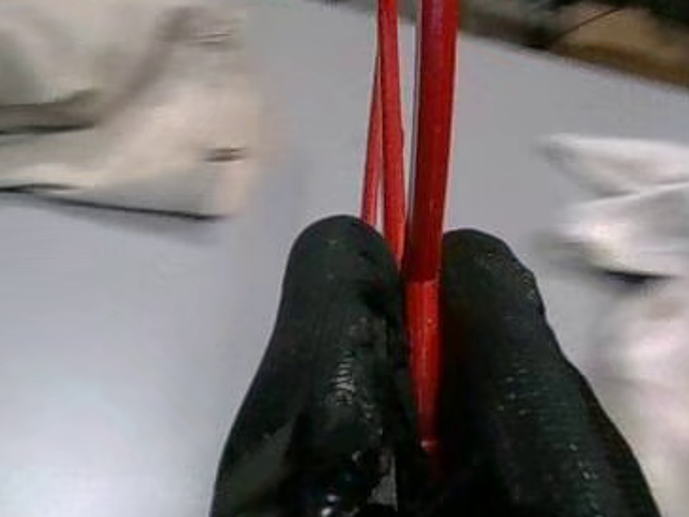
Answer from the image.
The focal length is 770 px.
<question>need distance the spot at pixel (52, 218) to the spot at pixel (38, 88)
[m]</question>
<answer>0.071m</answer>
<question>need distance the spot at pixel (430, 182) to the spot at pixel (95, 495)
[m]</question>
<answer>0.216m</answer>
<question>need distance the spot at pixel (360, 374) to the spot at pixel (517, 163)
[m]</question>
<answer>0.458m</answer>
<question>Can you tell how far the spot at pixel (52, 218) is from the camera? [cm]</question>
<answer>36.9cm</answer>
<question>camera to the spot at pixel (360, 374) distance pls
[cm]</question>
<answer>6.5cm</answer>
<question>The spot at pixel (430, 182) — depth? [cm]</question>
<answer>8.0cm</answer>
